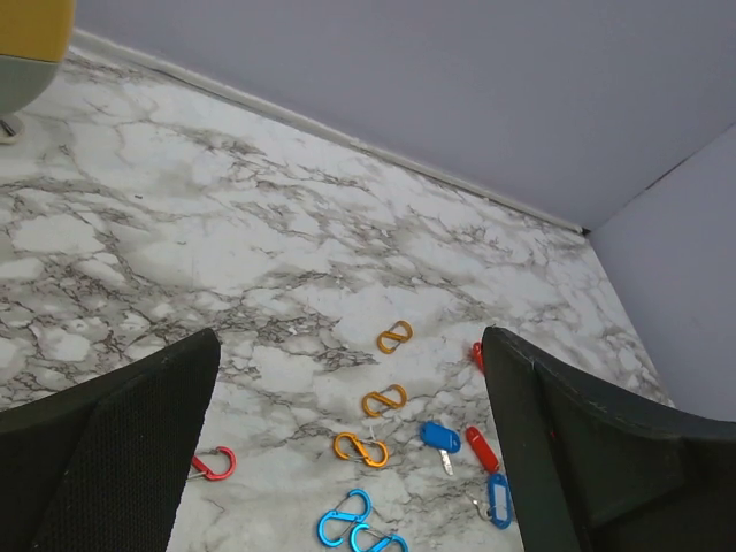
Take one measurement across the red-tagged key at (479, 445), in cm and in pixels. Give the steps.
Physical size ≈ 4.7 cm
Endpoints: (468, 428), (495, 470)
Size in the image = √((495 − 468)² + (470 − 428)²) = 50 px
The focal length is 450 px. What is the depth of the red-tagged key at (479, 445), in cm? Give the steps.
Distance = focal length × physical size / size in the image = 450 × 4.7 / 50 = 42.3 cm
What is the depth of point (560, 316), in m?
0.676
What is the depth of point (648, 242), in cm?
83.8
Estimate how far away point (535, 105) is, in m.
0.666
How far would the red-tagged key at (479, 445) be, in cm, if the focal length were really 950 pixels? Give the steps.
Distance = focal length × physical size / size in the image = 950 × 4.7 / 50 = 89.3 cm
